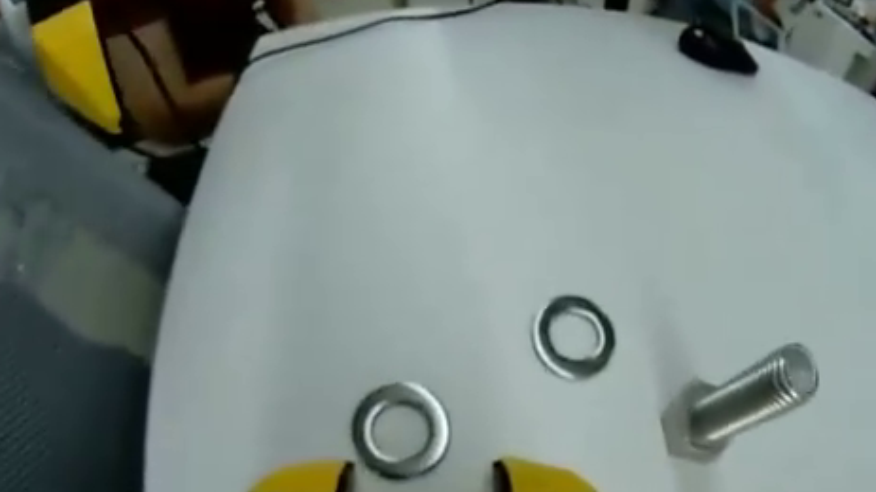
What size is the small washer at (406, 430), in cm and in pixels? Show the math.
Actual size ~ 3.6 cm
Edge pixels: (352, 430), (449, 430)
Apparent size = 449 - 352 = 97 px
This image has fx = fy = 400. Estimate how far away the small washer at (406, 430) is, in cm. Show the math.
Depth = focal length * actual size / apparent size = 400 * 3.6 / 97 = 14.8 cm
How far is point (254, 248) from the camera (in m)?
0.192
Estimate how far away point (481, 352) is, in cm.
15.5
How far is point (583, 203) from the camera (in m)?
0.189
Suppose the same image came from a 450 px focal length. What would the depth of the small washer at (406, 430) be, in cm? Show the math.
Depth = focal length * actual size / apparent size = 450 * 3.6 / 97 = 16.7 cm
